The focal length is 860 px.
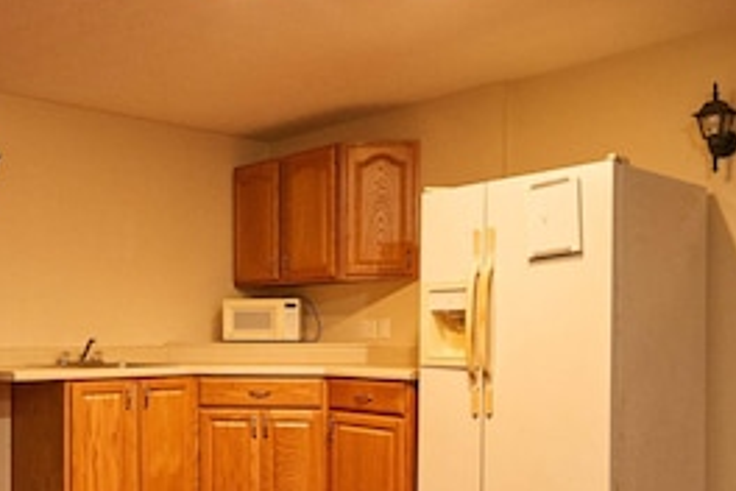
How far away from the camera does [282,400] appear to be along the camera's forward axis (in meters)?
4.28

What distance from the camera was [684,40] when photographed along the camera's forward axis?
398 centimetres

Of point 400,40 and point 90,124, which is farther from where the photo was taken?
point 90,124

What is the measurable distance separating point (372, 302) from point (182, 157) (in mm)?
1407

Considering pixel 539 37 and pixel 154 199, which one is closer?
pixel 539 37

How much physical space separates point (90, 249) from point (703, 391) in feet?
9.82

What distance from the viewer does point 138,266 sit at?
15.7ft

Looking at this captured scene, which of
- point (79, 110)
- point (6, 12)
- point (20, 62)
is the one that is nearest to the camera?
point (6, 12)

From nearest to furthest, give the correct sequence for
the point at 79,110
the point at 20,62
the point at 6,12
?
the point at 6,12
the point at 20,62
the point at 79,110

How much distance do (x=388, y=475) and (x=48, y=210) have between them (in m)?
2.21

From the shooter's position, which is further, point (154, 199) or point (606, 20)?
point (154, 199)

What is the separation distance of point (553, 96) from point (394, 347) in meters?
1.48

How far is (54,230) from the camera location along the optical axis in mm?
4380

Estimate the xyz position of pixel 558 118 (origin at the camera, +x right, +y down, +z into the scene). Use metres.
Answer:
(0.83, -0.56, 4.31)

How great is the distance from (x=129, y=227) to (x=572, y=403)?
2630 millimetres

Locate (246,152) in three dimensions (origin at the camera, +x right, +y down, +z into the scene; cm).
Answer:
(-79, -58, 544)

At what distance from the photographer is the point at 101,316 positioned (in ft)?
15.0

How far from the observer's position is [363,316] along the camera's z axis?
16.4 feet

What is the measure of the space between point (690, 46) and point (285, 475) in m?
2.58

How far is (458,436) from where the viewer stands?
11.8 feet

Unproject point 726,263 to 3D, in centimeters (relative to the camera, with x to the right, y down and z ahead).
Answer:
(137, 9, 380)

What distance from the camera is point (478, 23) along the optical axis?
12.0ft

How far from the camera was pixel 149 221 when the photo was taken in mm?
4852
